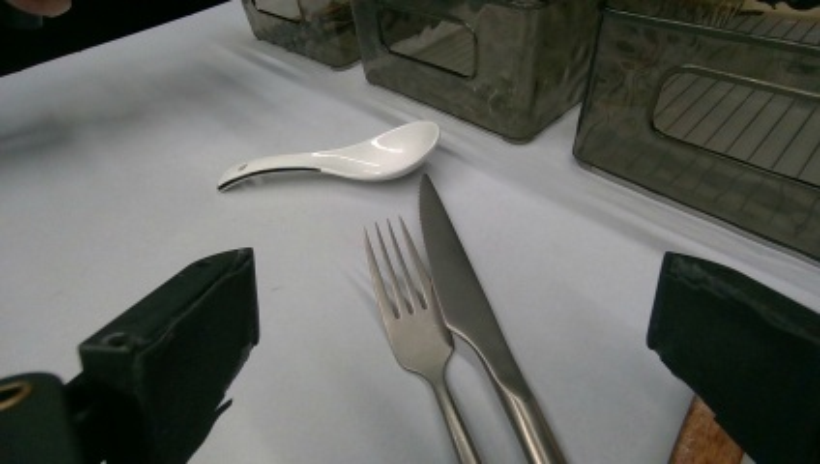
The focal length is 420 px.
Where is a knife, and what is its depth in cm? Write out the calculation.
Pixel: (470, 321)
Edge pixels: (459, 336), (493, 319)
Apparent span = √((493 - 459)² + (336 - 319)²) = 38 px
True span ≈ 1.5 cm
Depth = focal length · true span / apparent span = 420 · 1.5 / 38 = 16.6 cm
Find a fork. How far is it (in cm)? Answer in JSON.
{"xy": [420, 335], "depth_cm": 16.2}
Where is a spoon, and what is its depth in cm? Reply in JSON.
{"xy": [378, 159], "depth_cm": 23.0}
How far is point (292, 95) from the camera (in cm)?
32.4
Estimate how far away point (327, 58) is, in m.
0.342
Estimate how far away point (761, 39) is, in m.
0.140
